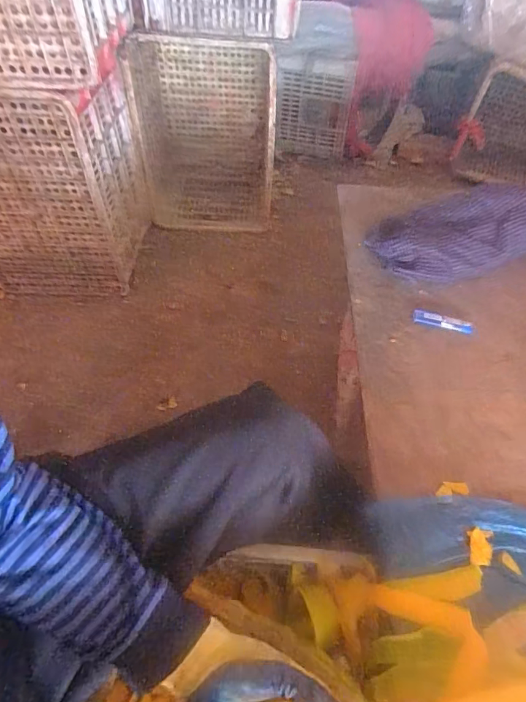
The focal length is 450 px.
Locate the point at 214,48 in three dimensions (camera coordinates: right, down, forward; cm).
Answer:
(-12.3, -77.2, 115.6)

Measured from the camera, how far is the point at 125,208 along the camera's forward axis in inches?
43.70

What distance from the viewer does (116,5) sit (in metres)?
0.88

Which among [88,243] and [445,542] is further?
[88,243]

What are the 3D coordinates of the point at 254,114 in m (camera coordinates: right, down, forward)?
(-0.025, -0.700, 1.332)

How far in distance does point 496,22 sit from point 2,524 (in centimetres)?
185.8

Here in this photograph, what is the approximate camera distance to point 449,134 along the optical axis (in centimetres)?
155.8

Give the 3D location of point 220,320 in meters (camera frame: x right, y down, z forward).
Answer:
(-0.112, -0.082, 1.193)

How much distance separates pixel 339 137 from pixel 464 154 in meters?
0.46

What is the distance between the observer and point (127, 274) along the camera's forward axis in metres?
1.16

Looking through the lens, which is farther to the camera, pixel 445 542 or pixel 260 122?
pixel 260 122

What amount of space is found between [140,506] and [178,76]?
122.3 cm

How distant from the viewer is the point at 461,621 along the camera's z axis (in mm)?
436

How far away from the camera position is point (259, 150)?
142.1cm

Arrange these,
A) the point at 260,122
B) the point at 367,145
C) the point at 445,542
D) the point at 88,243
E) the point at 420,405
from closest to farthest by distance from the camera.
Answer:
the point at 445,542
the point at 420,405
the point at 88,243
the point at 260,122
the point at 367,145

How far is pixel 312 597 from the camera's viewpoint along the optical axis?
523 mm

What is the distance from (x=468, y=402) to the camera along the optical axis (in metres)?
0.61

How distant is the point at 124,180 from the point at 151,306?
12.44 inches

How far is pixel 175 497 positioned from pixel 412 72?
1.61m

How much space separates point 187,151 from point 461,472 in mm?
1285

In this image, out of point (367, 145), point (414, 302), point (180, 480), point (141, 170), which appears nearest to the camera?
point (180, 480)

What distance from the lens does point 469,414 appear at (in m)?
0.60

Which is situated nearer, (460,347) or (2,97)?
(460,347)
